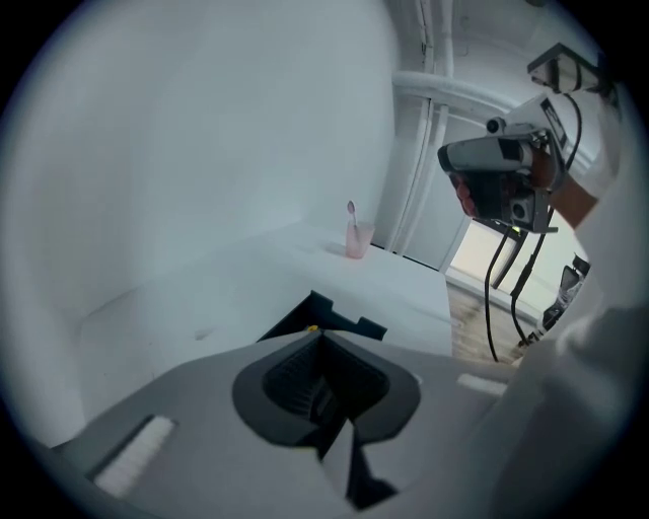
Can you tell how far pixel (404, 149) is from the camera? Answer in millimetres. about 1144 millimetres
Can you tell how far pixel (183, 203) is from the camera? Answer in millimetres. about 252 millimetres
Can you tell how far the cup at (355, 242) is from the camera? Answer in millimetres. about 469 millimetres
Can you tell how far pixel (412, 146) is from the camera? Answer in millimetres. about 1099 millimetres
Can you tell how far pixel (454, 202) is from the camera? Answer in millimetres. about 1156 millimetres
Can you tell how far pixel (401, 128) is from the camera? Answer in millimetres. about 1062 millimetres
